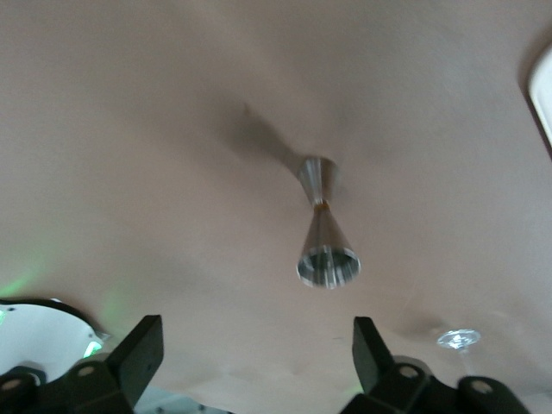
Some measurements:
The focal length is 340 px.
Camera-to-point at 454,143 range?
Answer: Maybe 30.2 centimeters.
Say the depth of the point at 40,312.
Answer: The camera is 50.8 centimeters from the point at 40,312.
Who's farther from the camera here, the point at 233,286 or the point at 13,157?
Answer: the point at 233,286
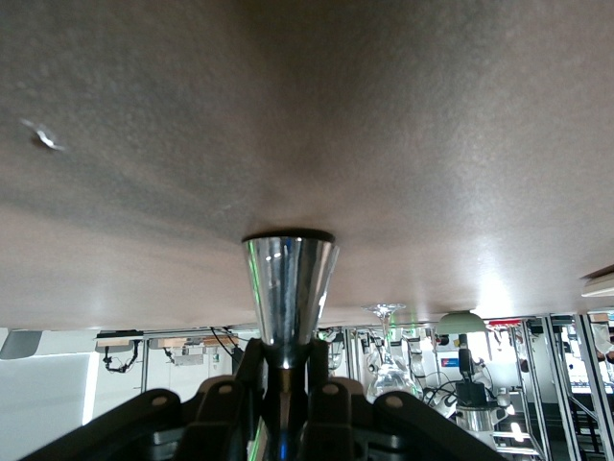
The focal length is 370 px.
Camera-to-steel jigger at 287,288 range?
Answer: Maybe 13.5 centimeters.
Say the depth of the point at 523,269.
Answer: The camera is 27.0 centimeters from the point at 523,269.
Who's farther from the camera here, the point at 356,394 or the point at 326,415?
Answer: the point at 356,394
